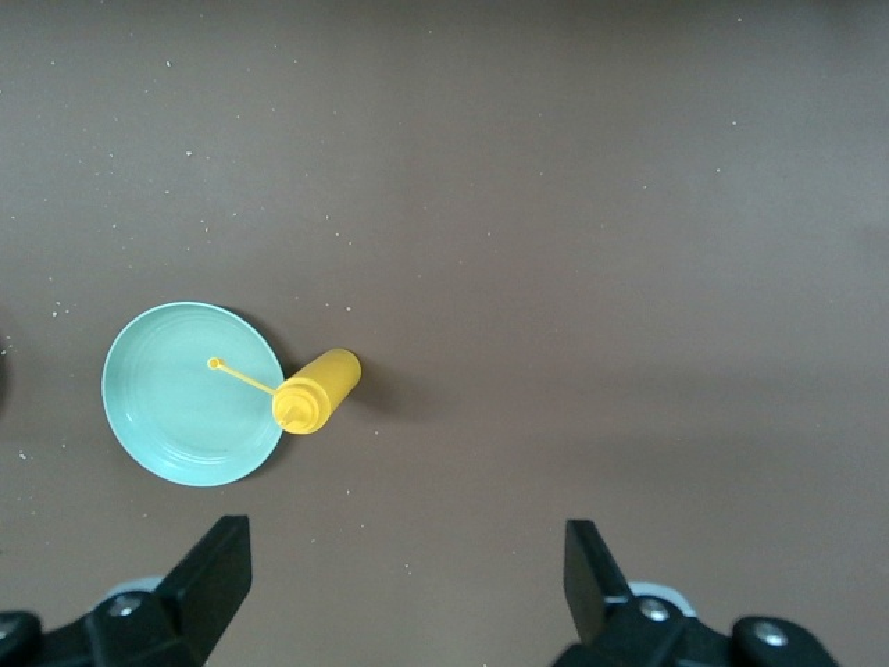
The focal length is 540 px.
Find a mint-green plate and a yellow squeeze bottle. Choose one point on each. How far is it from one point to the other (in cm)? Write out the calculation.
Mint-green plate: pixel (199, 427), depth: about 58.1 cm
Yellow squeeze bottle: pixel (310, 395), depth: about 42.7 cm
Offset across the image: about 16.9 cm
Depth offset = 58.1 - 42.7 = 15.4 cm
Total distance = sqrt(offset across the image^2 + depth offset^2) = sqrt(16.9^2 + 15.4^2) = 22.9 cm
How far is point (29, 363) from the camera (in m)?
0.589
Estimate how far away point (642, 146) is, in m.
0.526
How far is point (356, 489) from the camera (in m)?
0.591
